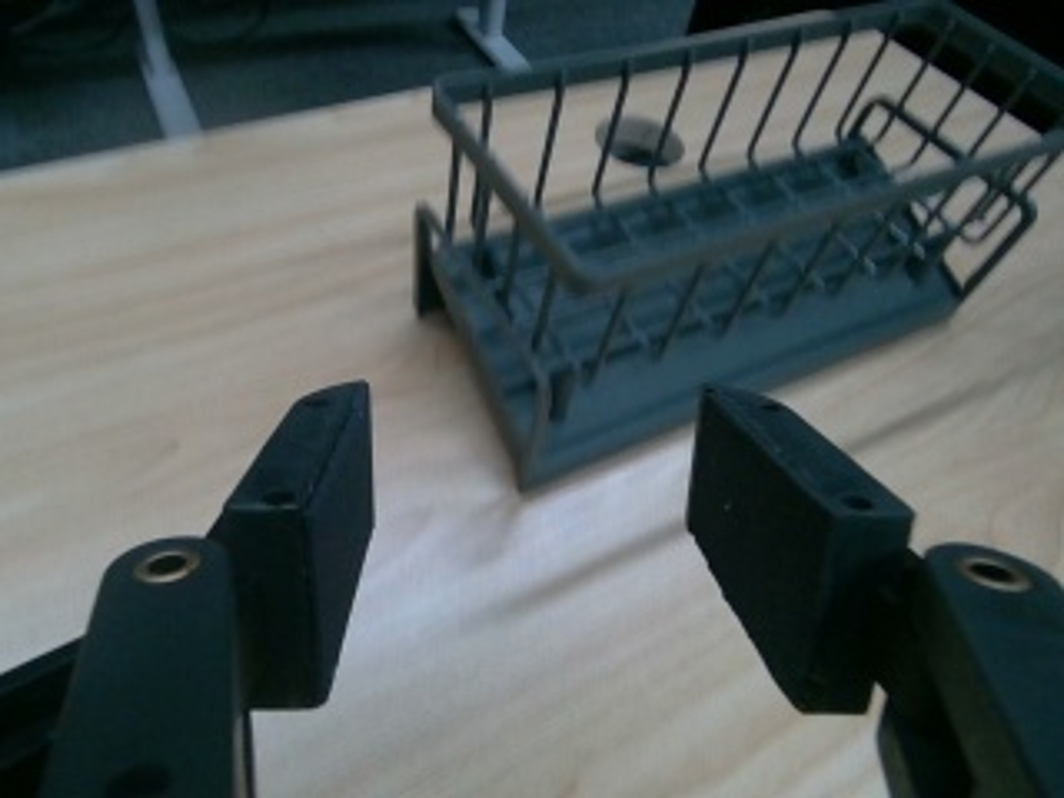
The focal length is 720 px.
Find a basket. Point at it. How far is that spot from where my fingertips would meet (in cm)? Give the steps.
Where the fingertips would meet: at (531, 440), depth ≈ 11.2 cm
Basket: at (736, 194), depth ≈ 30.8 cm
Forward = object depth − fingertip depth = 30.8 − 11.2 = 19.6 cm
Right of the fingertips ≈ 10.7 cm
Down from the fingertips ≈ -9.4 cm
Distance = √(forward² + right² + down²) = √(19.6² + 10.7² + (-9.4)²) = 24.2 cm
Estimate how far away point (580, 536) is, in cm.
24.6
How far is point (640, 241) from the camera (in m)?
0.29
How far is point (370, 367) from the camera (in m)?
0.28
